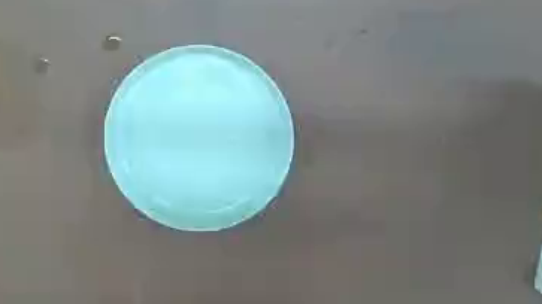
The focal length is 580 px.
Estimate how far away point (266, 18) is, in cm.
54.8
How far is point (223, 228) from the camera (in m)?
0.60
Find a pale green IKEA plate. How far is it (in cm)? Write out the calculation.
Pixel: (199, 128)
Edge pixels: (105, 137), (293, 137)
Apparent size = 293 - 105 = 188 px
Real size ≈ 18.3 cm
Distance from the camera = focal length × real size / apparent size = 580 × 18.3 / 188 = 56.5 cm
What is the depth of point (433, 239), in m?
0.60
